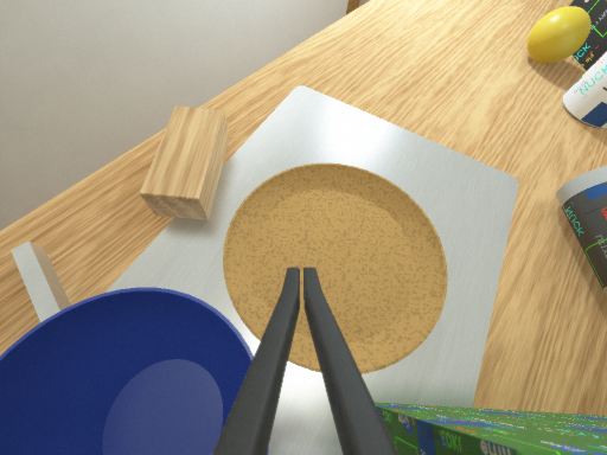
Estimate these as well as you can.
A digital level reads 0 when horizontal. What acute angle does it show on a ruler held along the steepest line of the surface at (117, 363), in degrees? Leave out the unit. 54
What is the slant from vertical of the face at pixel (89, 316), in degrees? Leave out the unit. 10
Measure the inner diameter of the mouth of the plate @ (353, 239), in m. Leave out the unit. 0.18
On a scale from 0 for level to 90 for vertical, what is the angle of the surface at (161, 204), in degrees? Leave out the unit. 90
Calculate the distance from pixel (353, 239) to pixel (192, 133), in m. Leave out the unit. 0.18
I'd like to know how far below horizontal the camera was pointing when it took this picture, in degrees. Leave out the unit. 62
